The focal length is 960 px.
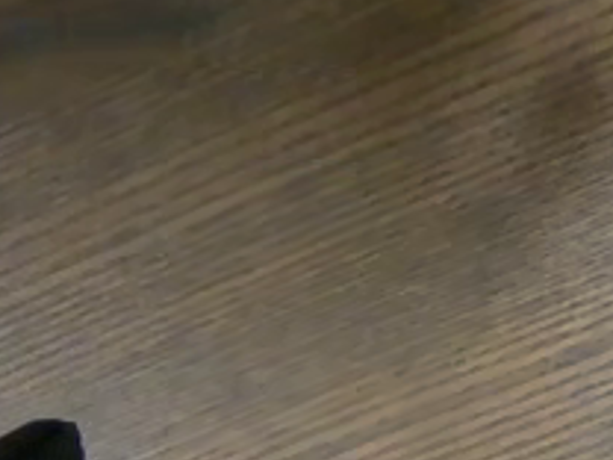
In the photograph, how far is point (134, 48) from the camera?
0.159 meters

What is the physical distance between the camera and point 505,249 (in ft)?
0.501

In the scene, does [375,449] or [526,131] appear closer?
[526,131]

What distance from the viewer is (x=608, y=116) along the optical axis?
14.2 centimetres

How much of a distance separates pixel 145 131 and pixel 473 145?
0.053 metres

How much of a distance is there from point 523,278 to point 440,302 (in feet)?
0.047

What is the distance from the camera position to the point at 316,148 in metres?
0.156

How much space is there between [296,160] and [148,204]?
2.6cm

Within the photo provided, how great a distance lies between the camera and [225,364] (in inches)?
6.77

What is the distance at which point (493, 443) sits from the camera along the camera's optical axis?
0.536ft

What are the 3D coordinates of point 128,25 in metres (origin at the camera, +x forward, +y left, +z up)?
(0.159, 0.027, 0.033)

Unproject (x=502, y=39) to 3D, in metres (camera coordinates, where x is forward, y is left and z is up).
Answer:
(0.143, -0.030, 0.029)

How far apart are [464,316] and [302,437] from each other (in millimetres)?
36

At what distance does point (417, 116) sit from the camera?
0.493ft

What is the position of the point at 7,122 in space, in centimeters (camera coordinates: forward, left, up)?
(16.9, 4.7, 1.8)

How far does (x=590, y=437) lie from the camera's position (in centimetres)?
15.8

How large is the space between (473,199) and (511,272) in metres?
0.014

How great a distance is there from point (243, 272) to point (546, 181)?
0.052m

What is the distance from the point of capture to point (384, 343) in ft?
0.535

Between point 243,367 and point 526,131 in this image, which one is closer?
point 526,131

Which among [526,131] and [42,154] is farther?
[42,154]
